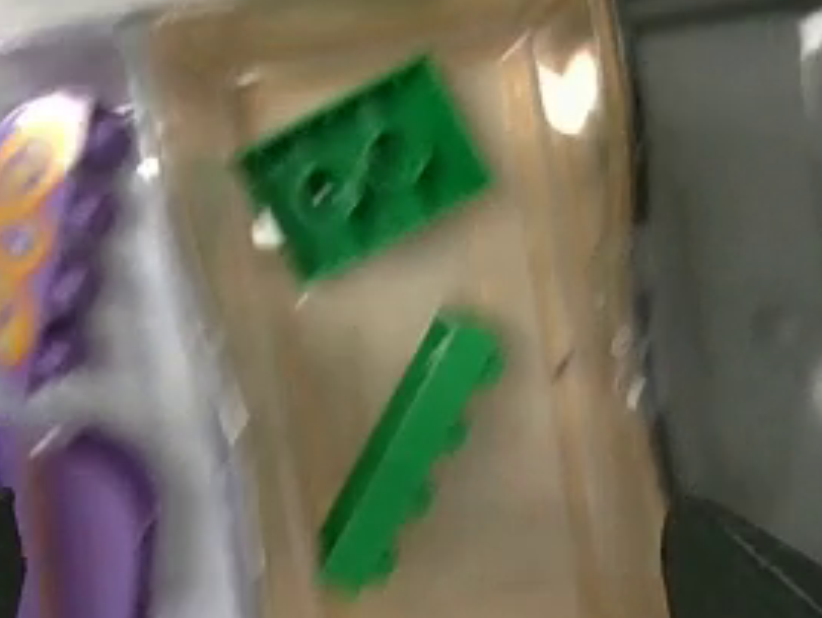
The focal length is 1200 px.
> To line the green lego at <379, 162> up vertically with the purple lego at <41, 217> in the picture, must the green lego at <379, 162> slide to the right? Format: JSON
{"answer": "no"}
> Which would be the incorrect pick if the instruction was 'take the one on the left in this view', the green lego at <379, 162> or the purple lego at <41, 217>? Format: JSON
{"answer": "the green lego"}
